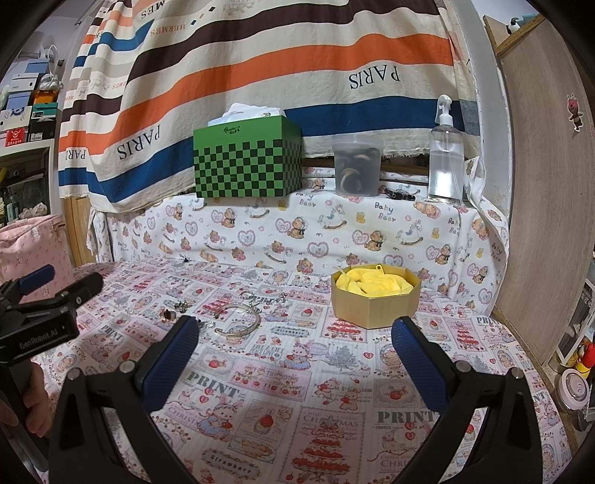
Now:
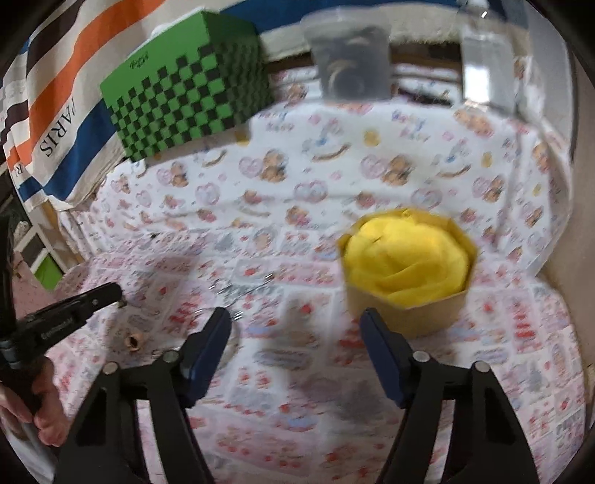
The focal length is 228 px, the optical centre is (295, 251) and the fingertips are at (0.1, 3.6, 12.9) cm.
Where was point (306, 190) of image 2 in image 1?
[315, 247]
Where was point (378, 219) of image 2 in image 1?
[359, 268]
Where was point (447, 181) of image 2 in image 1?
[407, 248]
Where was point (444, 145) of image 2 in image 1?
[405, 223]
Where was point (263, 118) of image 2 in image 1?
[298, 195]
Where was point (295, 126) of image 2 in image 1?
[316, 205]
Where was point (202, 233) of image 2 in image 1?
[231, 266]
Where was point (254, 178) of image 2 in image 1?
[283, 233]
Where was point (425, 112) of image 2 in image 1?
[395, 203]
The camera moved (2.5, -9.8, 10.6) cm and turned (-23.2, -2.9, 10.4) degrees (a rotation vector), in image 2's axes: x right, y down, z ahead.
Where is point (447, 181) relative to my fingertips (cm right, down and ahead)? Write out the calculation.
Same point in image 1: (407, 248)
Lens distortion: too large to triangulate
Depth: about 19.2 cm
Right of the camera: about 15.9 cm
Down from the camera: about -7.3 cm
Offset = (right, down, depth) - fingertips = (15.9, -7.3, 19.2) - (0.1, 3.6, 12.9) = (15.8, -10.9, 6.3) cm
Between the fingers? no
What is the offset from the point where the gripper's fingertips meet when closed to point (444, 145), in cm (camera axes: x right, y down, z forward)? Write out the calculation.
Same point in image 1: (405, 223)
Lens distortion: too large to triangulate
Depth: about 16.7 cm
Right of the camera: about 14.2 cm
Down from the camera: about -10.2 cm
Offset = (right, down, depth) - fingertips = (14.2, -10.2, 16.7) - (0.1, 3.6, 12.9) = (14.1, -13.8, 3.8) cm
Between the fingers? no
